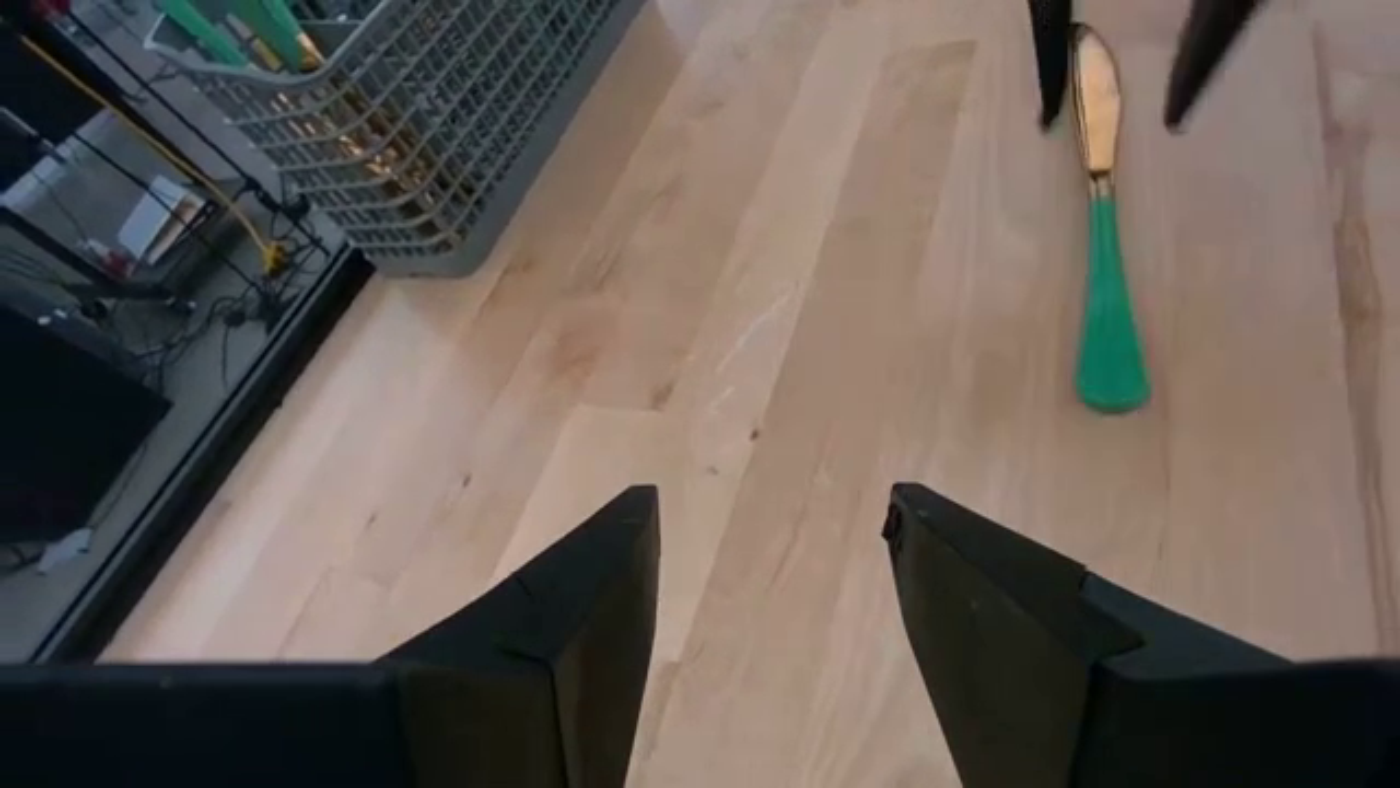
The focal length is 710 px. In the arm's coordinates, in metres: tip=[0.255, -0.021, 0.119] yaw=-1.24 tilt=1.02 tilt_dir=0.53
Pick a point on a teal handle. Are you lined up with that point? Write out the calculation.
Teal handle: at (1116, 390)
Where the gripper would land, going straight down: (874, 721)
Gap right in the picture ≈ 0.097 m
Gap up in the picture ≈ 0.098 m
Picture right, in the arm's axes = (cos(yaw), sin(yaw)) = (cos(-1.24), sin(-1.24)) = (0.325, -0.946)
Picture up, in the arm's axes = (-sin(yaw), cos(yaw)) = (0.946, 0.325)
Move = gap right · picture right + gap up · picture up = 0.097 · (0.325, -0.946) + 0.098 · (0.946, 0.325) = (0.124, -0.060) m
Target = tip + move = (0.255, -0.021) + (0.124, -0.060) = (0.379, -0.081) m
Length of the move = √(0.124² + (-0.060)²) = 0.138 m
Lined up (within 0.02 m)? 0.138 ≥ 0.02, so no
